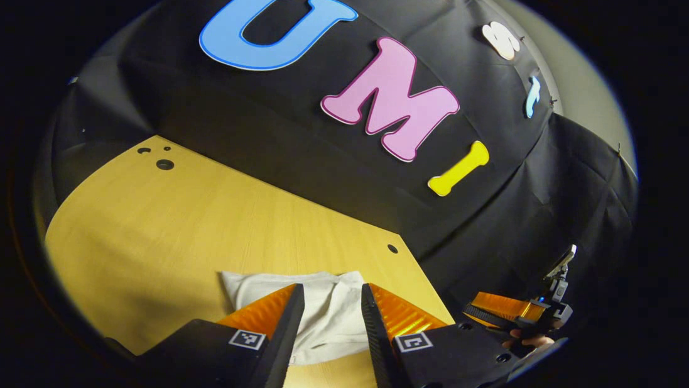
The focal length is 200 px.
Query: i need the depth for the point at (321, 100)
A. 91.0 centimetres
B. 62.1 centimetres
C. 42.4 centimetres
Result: C
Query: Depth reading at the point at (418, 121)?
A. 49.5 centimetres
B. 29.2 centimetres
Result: A
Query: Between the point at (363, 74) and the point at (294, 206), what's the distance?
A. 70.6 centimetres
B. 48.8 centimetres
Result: B
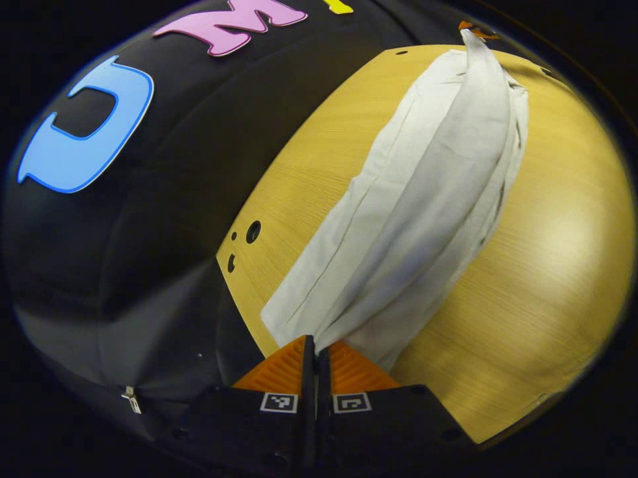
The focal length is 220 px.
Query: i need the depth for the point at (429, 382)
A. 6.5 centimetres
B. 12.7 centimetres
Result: B
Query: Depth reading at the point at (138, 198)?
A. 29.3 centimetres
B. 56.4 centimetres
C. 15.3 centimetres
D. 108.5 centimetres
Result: A
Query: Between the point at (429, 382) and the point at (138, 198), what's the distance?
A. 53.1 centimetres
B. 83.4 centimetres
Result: A
